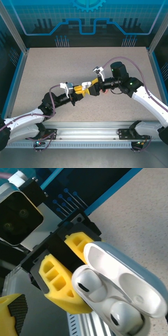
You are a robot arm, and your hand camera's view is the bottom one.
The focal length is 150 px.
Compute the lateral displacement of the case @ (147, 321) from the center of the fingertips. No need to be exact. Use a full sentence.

Compared with the fingertips, the case @ (147, 321) sits off to the side by 3 cm right.

